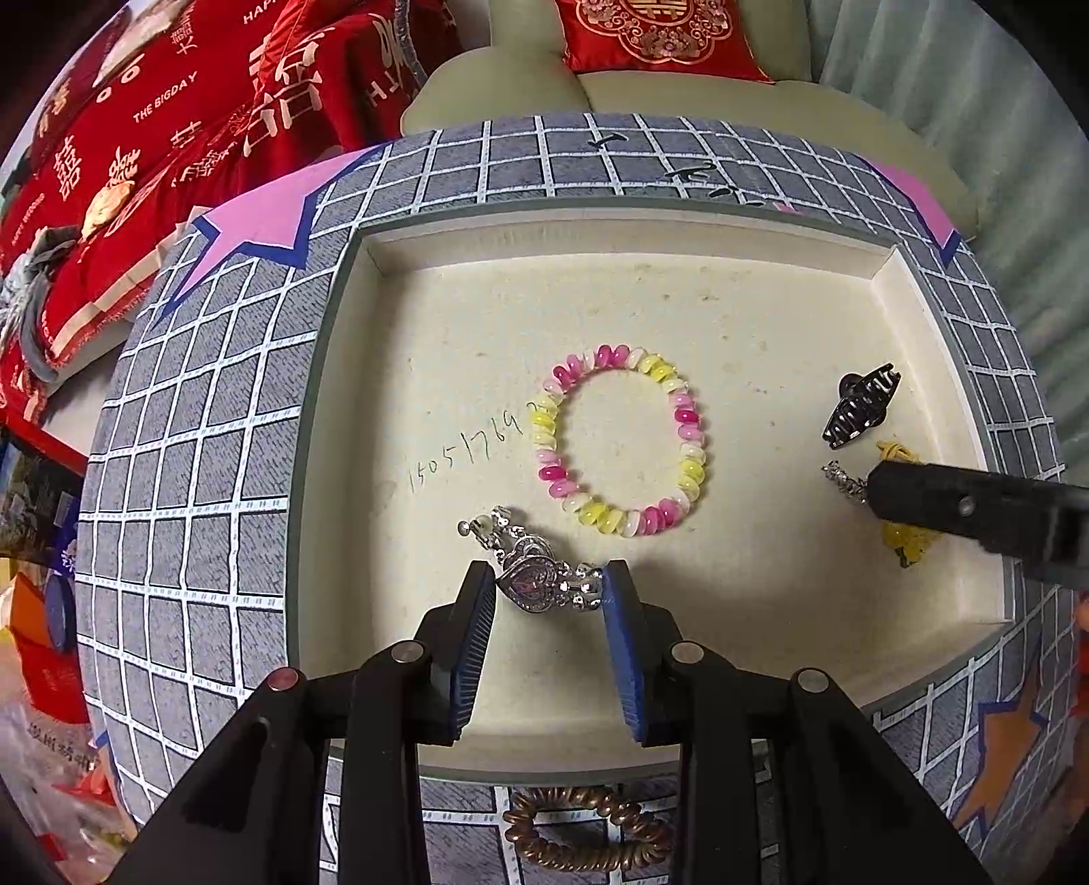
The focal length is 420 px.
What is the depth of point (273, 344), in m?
0.180
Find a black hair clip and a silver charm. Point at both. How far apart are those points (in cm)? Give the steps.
Black hair clip: pixel (864, 397), depth ~ 13.3 cm
Silver charm: pixel (538, 582), depth ~ 13.1 cm
Gap in the image plane ~ 14.5 cm
Depth gap = 13.3 - 13.1 = 0.2 cm
Distance = sqrt(gap in the image plane**2 + depth gap**2) = sqrt(14.5**2 + 0.2**2) = 14.5 cm
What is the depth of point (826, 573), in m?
0.133
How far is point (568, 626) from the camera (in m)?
0.133
